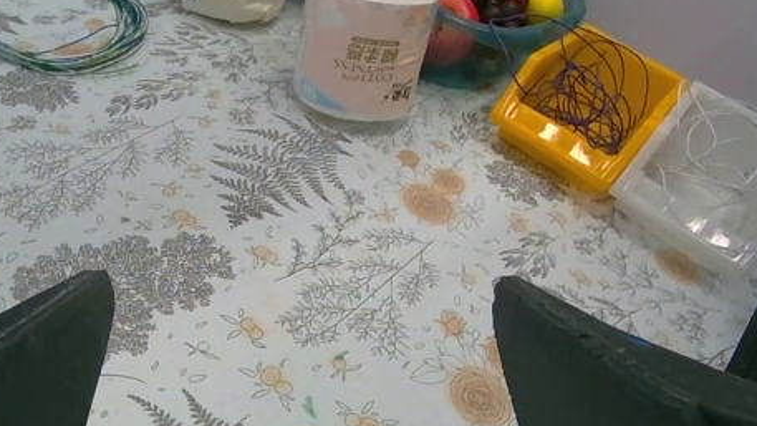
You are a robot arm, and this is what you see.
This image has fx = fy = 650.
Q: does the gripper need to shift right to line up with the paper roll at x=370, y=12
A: yes
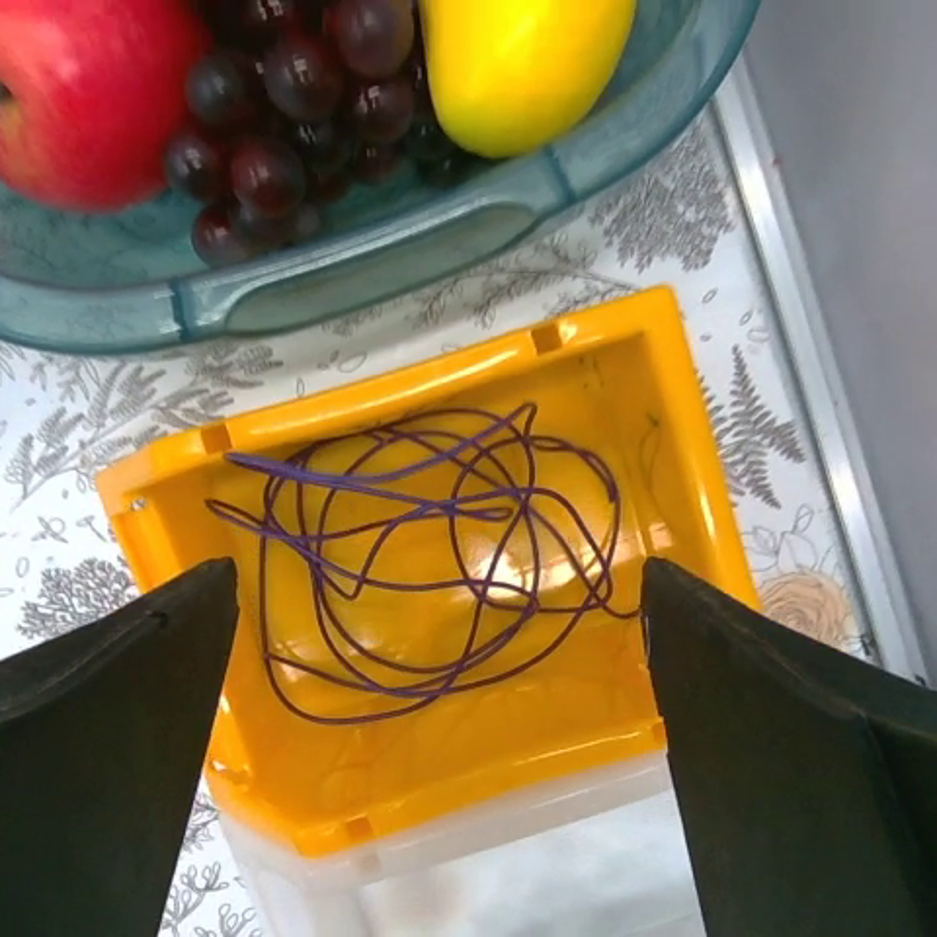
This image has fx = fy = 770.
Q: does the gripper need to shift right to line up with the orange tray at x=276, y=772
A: no
